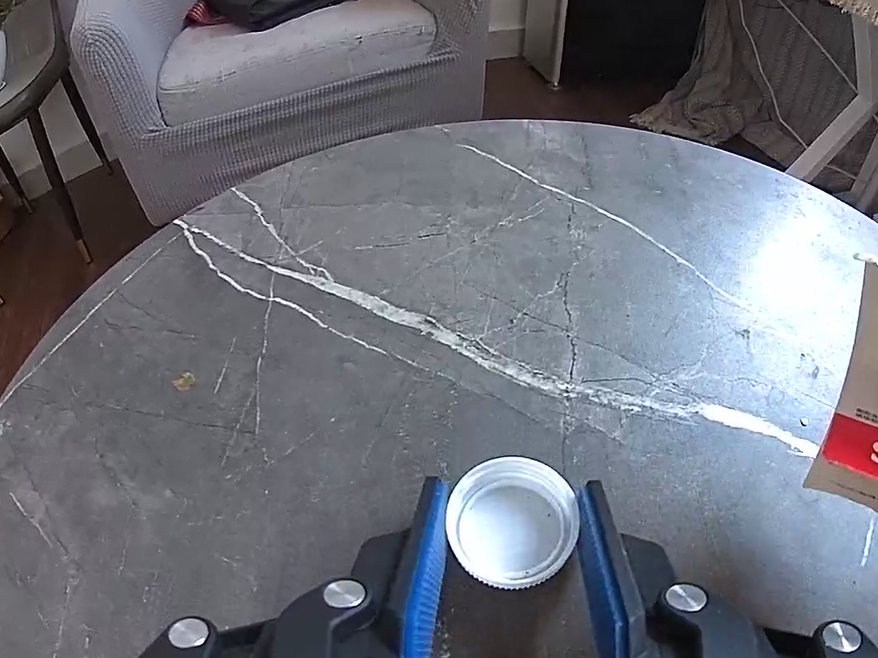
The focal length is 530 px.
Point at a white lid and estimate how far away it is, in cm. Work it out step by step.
Position in the image: (511, 523)
Edge pixels: (512, 456), (512, 590)
Span in pixels = 590 − 456 = 134 px
Real span ≈ 3.2 cm
Depth = focal length × real span ÷ span in pixels = 530 × 3.2 ÷ 134 = 12.7 cm
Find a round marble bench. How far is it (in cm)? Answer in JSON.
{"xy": [342, 341], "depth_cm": 16.2}
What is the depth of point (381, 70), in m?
0.776
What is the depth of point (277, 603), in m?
0.114
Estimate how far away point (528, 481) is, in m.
0.124
